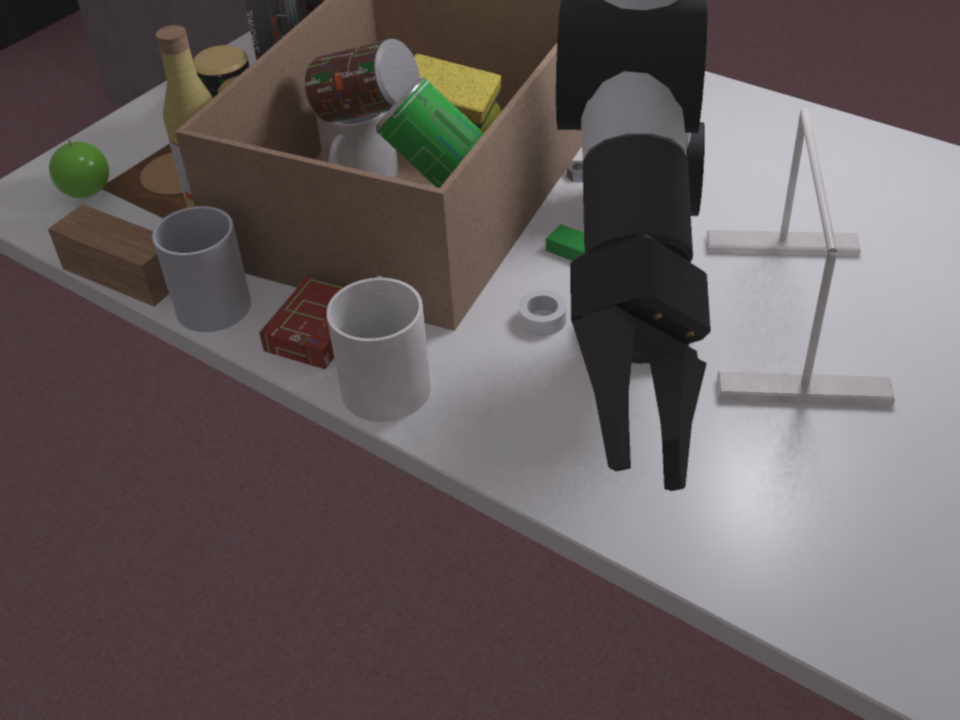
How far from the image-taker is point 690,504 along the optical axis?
1.000m

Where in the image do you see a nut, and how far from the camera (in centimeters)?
(575, 171), 134.9 centimeters

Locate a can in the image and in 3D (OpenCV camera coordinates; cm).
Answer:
(359, 80), at (-12.8, -29.6, 122.2)

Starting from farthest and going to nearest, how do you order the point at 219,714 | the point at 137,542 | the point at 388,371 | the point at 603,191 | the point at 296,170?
the point at 137,542
the point at 219,714
the point at 296,170
the point at 388,371
the point at 603,191

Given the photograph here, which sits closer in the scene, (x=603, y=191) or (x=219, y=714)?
(x=603, y=191)

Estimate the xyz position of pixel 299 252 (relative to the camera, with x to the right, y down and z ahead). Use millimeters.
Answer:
(-188, -112, 1200)

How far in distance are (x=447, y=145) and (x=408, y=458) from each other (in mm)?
321

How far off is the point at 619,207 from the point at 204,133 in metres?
0.656

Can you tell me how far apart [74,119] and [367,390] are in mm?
2220

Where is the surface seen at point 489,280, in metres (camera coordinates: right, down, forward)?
(0.010, -0.085, 1.233)

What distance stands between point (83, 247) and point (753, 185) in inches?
29.53

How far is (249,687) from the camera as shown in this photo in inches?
68.83

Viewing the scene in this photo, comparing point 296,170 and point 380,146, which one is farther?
point 380,146

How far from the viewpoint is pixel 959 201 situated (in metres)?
1.295

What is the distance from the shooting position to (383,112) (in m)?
1.256

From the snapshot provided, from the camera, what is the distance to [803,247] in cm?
123.1

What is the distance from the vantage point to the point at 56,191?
4.572 feet

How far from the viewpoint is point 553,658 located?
1.760m

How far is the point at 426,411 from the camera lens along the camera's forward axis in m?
1.097
